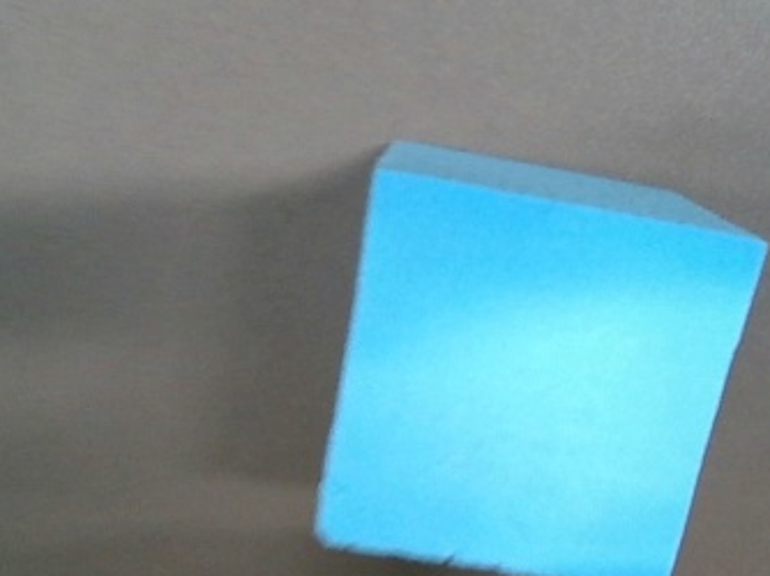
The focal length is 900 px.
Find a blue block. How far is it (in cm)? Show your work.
Location: (545, 332)
Edge pixels: (350, 341), (718, 402)
Span in pixels = sqrt((718 - 350)**2 + (402 - 341)**2) = 373 px
Real span ~ 5.5 cm
Depth = focal length * real span / span in pixels = 900 * 5.5 / 373 = 13.3 cm
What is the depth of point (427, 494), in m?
0.137
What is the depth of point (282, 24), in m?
0.172
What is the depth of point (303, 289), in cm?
18.6
